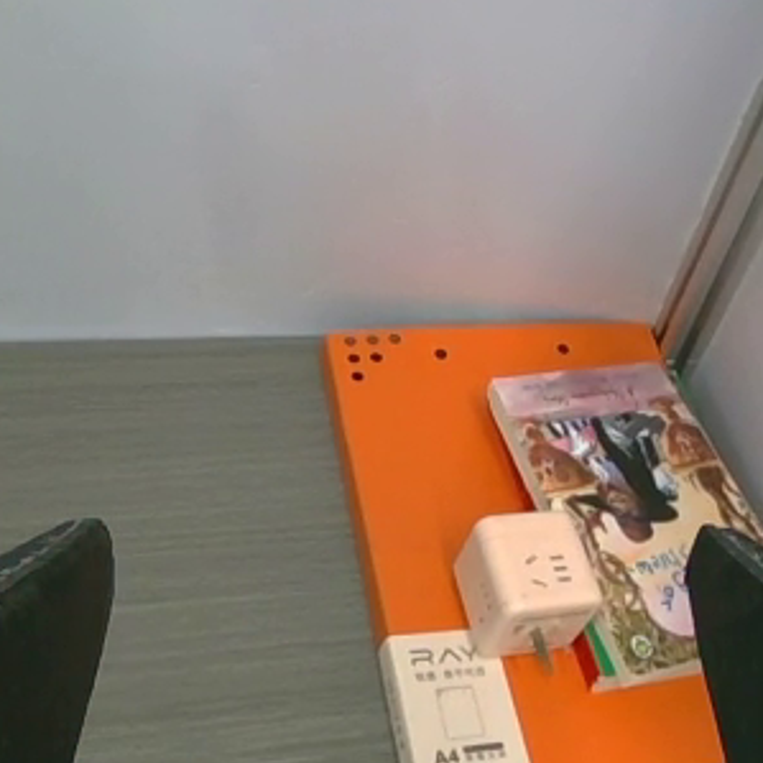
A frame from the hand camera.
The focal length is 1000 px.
If the camera panned right, would the white cube-shaped plug adapter's distance from the centre of the view grow?
no
If the wrist turned the camera toward the illustrated paper booklet, would it be turning left or right?
right
Does the left side of the frame lie nearer to the white cube-shaped plug adapter than the right side does?
no
